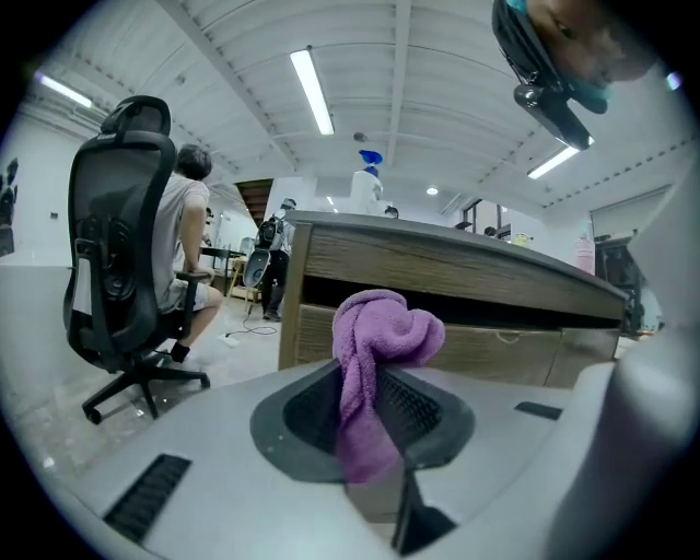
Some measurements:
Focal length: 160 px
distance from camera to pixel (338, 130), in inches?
About 78.7 inches from the camera.
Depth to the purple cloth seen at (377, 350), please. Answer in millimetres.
Approximately 92 millimetres.
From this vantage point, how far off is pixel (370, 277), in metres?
I'd say 0.158 metres.
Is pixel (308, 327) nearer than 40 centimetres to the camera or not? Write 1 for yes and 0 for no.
1
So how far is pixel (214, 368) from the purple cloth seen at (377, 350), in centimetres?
Estimated: 122.9 centimetres.
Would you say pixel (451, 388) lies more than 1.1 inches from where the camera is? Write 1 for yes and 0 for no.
1
